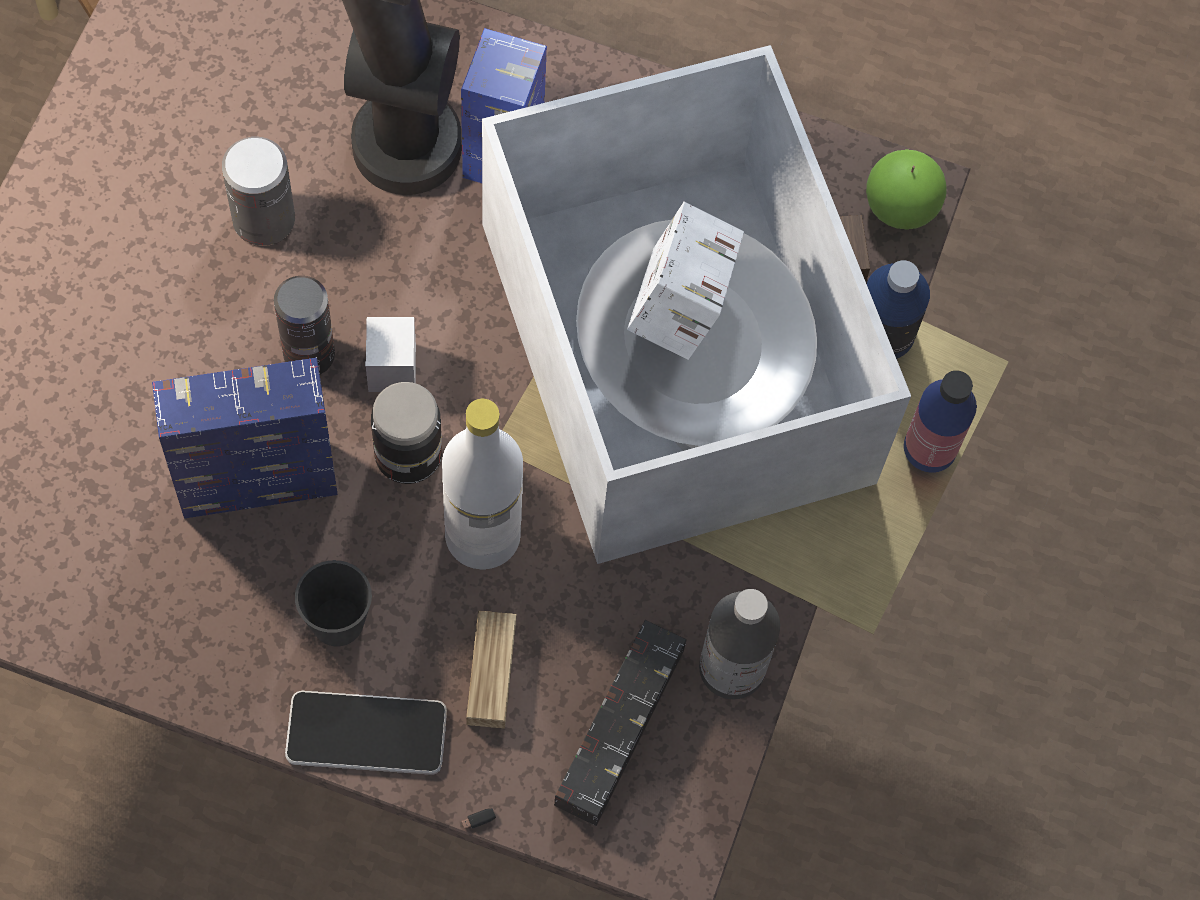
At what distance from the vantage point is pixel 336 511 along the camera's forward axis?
247.6 centimetres

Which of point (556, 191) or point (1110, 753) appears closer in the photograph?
point (556, 191)

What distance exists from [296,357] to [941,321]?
131.8 cm

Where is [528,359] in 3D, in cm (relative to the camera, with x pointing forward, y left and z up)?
(254.7, 7.4, 9.4)

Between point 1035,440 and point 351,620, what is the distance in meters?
1.360

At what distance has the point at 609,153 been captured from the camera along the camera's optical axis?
2.534 meters

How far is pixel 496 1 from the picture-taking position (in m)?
3.710

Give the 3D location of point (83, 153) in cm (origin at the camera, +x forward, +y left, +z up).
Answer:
(262.2, 55.1, 31.6)

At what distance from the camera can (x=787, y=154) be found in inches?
97.19

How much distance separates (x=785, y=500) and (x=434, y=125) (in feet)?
1.766

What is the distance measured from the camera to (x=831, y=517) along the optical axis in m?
2.496

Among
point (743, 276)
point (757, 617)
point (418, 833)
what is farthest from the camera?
point (418, 833)

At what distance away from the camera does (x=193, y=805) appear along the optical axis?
10.540 feet

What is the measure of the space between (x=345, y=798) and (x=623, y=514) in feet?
3.339

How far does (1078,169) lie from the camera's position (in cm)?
364.0

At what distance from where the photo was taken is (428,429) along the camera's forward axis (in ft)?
7.856

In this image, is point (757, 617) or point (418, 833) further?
point (418, 833)
